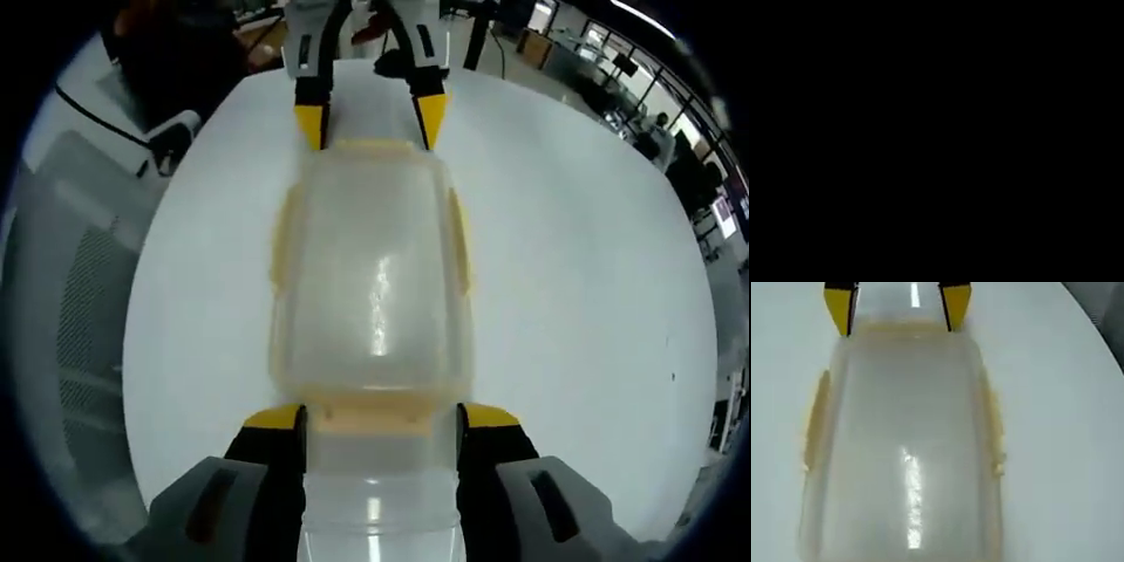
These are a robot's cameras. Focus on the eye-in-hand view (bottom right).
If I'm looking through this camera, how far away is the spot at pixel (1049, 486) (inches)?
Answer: 5.7
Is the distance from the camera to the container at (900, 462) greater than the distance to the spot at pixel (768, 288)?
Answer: No
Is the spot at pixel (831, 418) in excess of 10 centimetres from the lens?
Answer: Yes
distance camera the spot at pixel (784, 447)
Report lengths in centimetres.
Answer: 15.4
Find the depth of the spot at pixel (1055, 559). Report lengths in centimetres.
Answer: 12.2
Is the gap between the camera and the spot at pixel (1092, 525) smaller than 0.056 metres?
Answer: No
